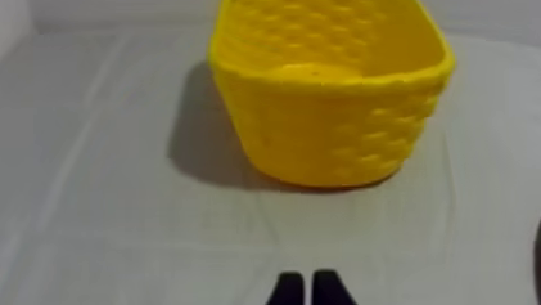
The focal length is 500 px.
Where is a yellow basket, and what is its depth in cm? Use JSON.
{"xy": [332, 57], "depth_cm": 54.5}
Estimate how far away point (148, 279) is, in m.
0.35
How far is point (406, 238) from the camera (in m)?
0.39
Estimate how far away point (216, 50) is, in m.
0.36
